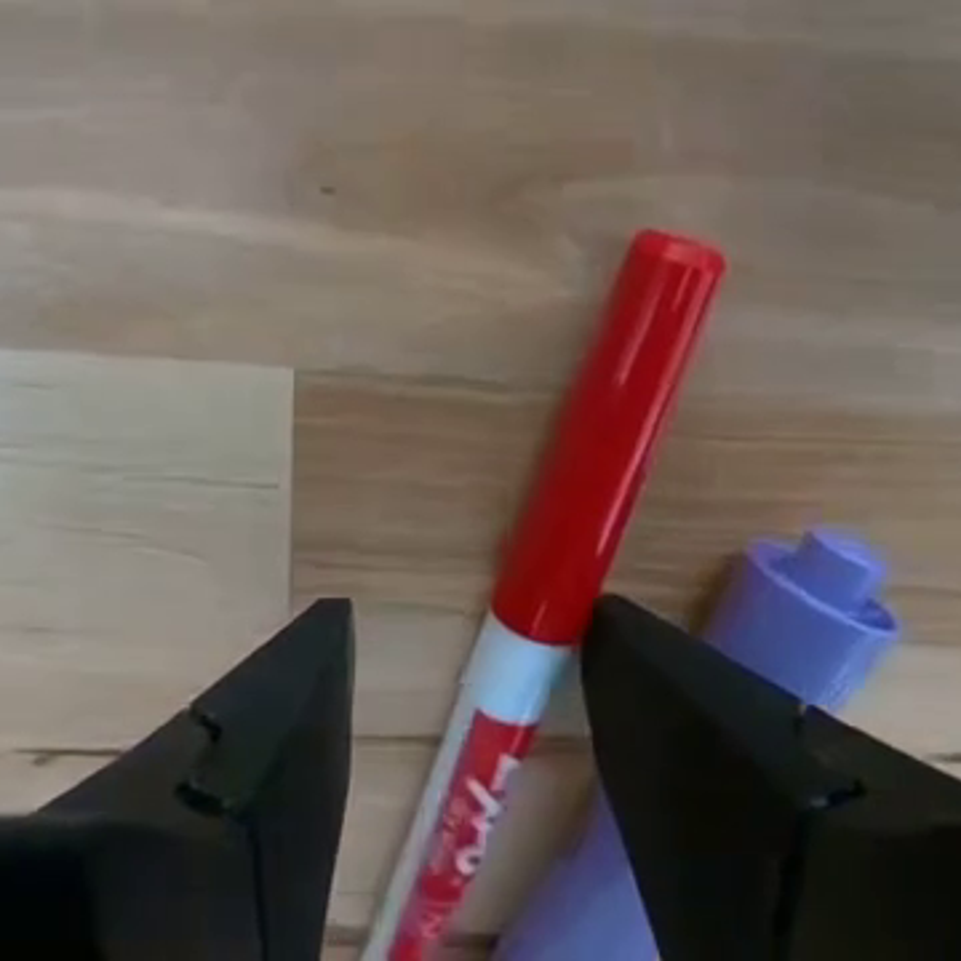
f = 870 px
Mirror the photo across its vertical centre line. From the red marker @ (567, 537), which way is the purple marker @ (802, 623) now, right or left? Left.
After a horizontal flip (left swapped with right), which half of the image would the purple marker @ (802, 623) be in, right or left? Left.
